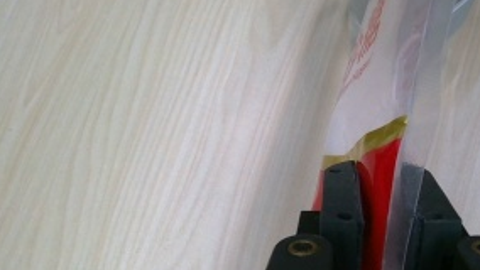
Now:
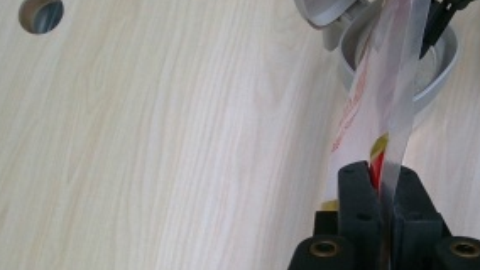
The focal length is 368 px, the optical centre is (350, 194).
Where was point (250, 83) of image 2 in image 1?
[247, 19]
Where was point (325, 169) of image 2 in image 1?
[323, 119]
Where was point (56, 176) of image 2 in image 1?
[9, 96]
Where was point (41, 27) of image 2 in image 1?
out of view
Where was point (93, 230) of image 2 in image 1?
[46, 161]
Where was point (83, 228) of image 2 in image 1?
[34, 158]
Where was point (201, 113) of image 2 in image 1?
[189, 46]
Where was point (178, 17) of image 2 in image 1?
out of view
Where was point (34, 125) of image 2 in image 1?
out of view
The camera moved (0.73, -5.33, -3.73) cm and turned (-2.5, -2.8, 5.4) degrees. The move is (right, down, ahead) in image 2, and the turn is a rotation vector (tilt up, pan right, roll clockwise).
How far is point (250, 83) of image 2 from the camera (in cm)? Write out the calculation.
In image 1: (247, 19)
Lens distortion: small
Corrected for the turn = (247, 19) rotated by (2.5, 2.8, -5.4) degrees = (247, 11)
Disparity in y = 11 - 83 = -72 px
Pixels from centre = 11 - 194 = -183 px
Depth = (focal length * move down - pixels from centre * move ahead) / disparity = (368 * (-5.33) - (-183) * (-3.73)) / (-72) = (-1961.44 - 682.59) / (-72) = -2644.03 / (-72) = 36.7 cm
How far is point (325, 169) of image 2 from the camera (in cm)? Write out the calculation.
In image 1: (323, 119)
Lens distortion: small
Corrected for the turn = (323, 119) rotated by (2.5, 2.8, -5.4) degrees = (333, 104)
Disparity in y = 104 - 169 = -65 px
Pixels from centre = 104 - 194 = -90 px
Depth = (focal length * move down - pixels from centre * move ahead) / disparity = (368 * (-5.33) - (-90) * (-3.73)) / (-65) = (-1961.44 - 335.7) / (-65) = -2297.14 / (-65) = 35.3 cm
